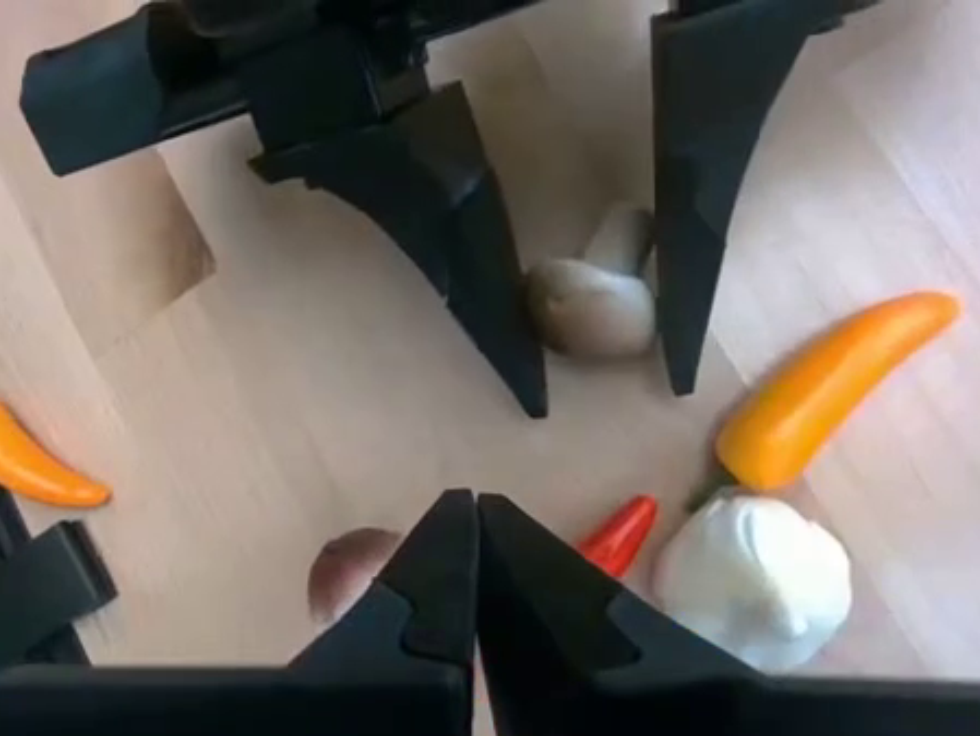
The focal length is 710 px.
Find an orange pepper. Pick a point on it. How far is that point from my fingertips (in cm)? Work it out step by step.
Where the fingertips would meet: pixel (483, 520), depth: about 10.9 cm
Orange pepper: pixel (775, 433), depth: about 13.9 cm
Ahead = object depth - fingertip depth = 13.9 - 10.9 = 3.0 cm
Right of the fingertips: about 6.1 cm
Down from the fingertips: about -1.2 cm
Distance = sqrt(ahead^2 + right^2 + down^2) = sqrt(3.0^2 + 6.1^2 + (-1.2)^2) = 6.9 cm
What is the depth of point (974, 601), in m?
0.141
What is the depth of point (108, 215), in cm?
19.6
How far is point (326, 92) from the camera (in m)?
0.118
